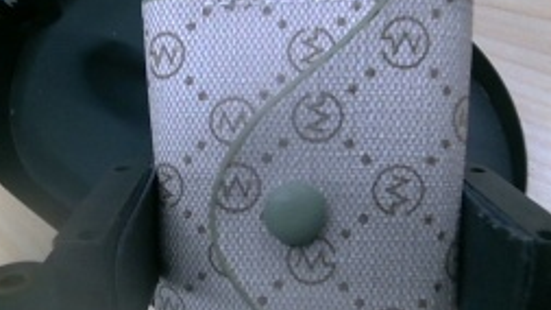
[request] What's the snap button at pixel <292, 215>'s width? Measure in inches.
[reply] Around 0.4 in across.
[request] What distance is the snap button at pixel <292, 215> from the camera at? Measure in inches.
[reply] It's 3.1 in away.
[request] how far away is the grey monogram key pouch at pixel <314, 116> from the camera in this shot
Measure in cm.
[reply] About 7.7 cm from the camera.
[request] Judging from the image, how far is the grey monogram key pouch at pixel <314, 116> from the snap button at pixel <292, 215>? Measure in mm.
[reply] Roughly 16 mm in a straight line.
